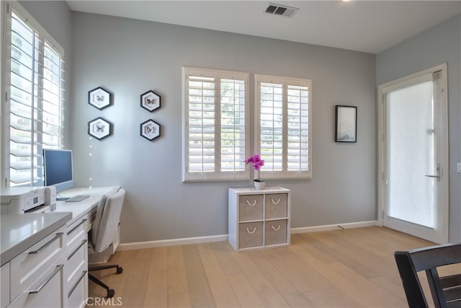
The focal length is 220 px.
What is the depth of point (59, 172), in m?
1.875
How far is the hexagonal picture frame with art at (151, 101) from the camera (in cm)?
282.8
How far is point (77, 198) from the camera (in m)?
1.996
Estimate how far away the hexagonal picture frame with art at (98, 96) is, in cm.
268.9
